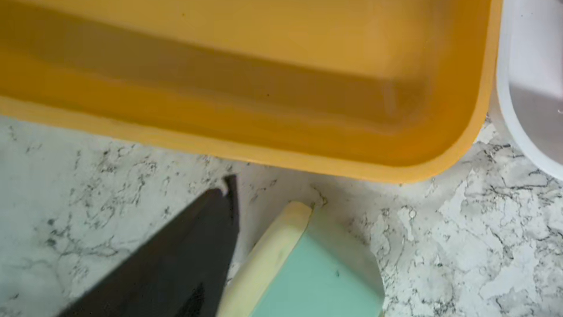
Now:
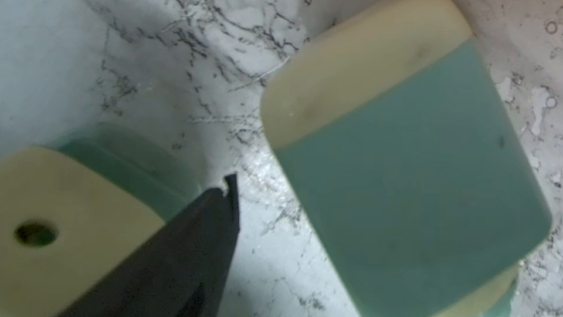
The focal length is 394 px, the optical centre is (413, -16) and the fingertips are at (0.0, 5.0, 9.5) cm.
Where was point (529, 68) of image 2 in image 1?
[390, 201]
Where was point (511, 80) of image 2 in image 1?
[382, 214]
